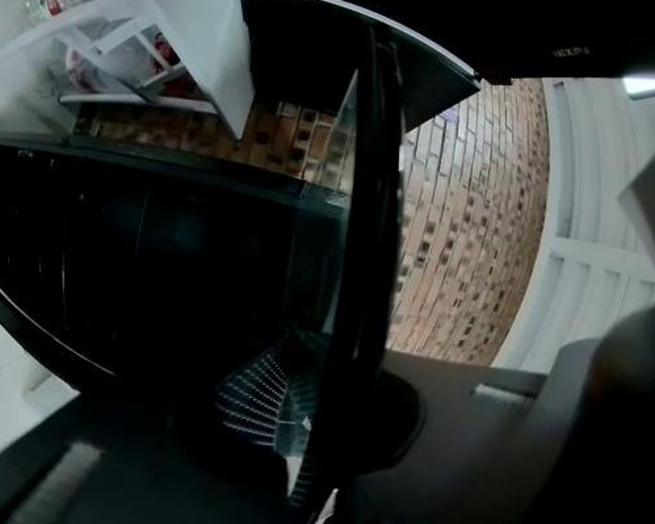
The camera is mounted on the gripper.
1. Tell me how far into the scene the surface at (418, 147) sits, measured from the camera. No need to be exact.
64 cm
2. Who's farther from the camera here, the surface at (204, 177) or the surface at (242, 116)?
the surface at (242, 116)
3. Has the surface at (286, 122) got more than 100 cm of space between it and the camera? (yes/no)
no
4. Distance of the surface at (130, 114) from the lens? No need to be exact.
36 cm
